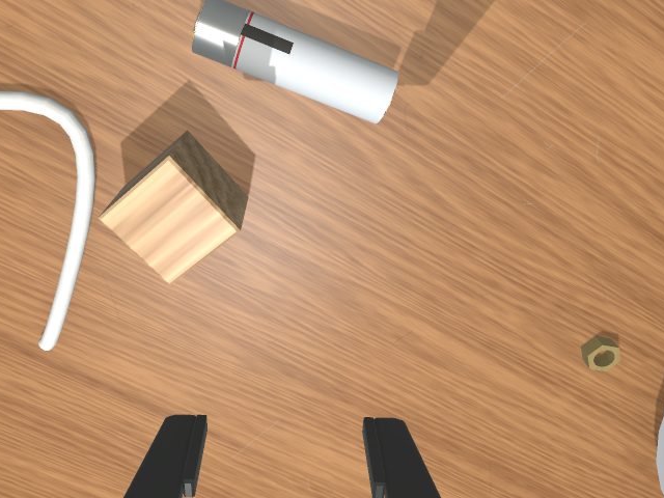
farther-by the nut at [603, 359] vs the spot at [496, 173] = 3.8 centimetres
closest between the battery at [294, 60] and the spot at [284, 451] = The battery at [294, 60]
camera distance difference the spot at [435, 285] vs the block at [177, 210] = 5.6 centimetres
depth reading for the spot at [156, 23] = 18.2 centimetres
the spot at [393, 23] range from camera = 18.7 centimetres
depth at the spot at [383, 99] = 17.9 centimetres
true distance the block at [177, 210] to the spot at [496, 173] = 11.7 centimetres
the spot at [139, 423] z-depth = 25.8 centimetres
